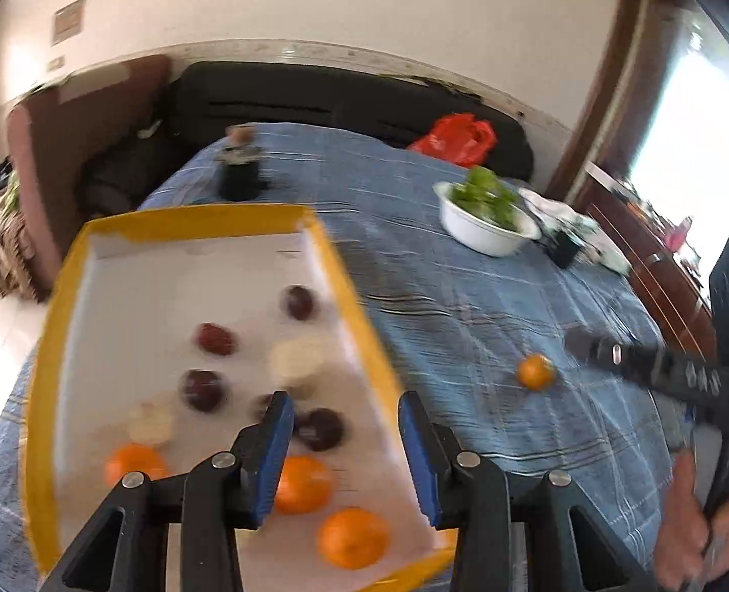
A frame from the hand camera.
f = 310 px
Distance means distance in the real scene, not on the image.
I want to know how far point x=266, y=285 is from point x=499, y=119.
~62.4 inches

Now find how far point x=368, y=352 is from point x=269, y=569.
~6.1 inches

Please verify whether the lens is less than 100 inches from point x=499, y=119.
yes

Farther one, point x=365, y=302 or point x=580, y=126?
point x=580, y=126

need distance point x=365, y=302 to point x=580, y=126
~70.3 inches

